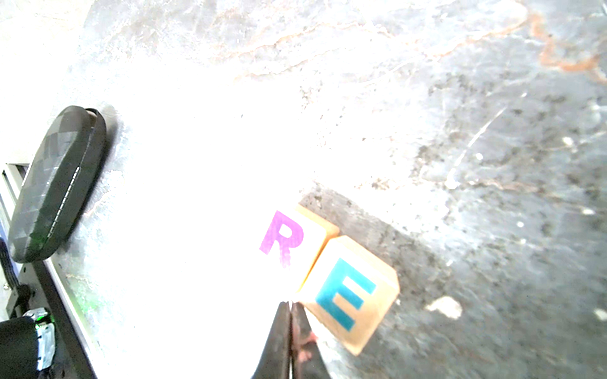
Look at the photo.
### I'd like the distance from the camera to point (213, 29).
17.6 centimeters.

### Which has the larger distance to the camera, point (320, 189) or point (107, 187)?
Point (107, 187).

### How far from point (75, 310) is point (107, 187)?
12.0 centimeters.

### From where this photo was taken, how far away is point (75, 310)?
21.4 centimeters.

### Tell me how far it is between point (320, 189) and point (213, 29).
15.8 centimeters.

